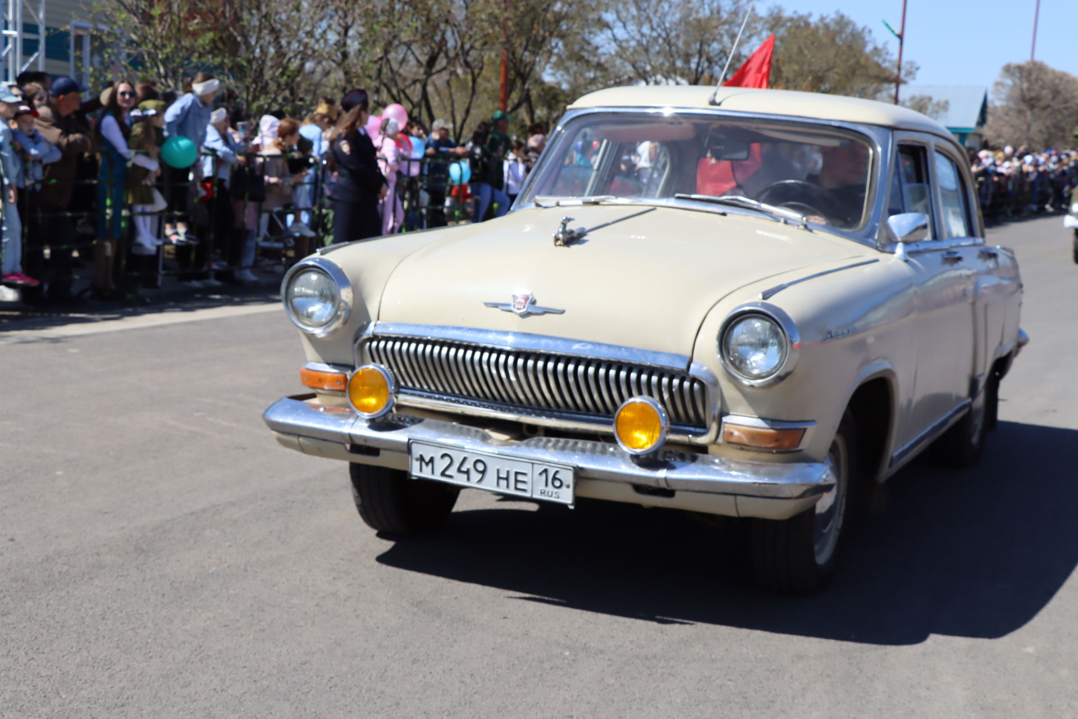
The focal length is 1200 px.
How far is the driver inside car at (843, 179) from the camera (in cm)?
491.0
